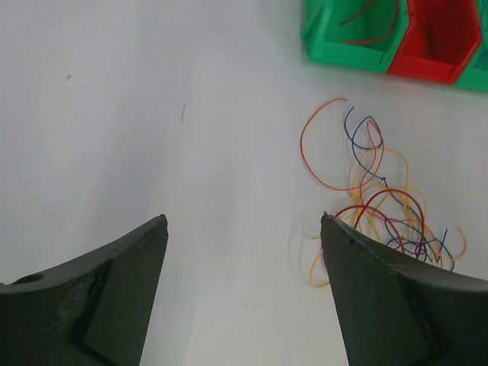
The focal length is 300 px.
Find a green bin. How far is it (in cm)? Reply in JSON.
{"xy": [382, 52], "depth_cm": 41.1}
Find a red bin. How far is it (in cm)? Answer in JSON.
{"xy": [441, 42], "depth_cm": 47.1}
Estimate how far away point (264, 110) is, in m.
0.400
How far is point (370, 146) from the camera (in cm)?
42.8
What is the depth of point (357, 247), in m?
0.101
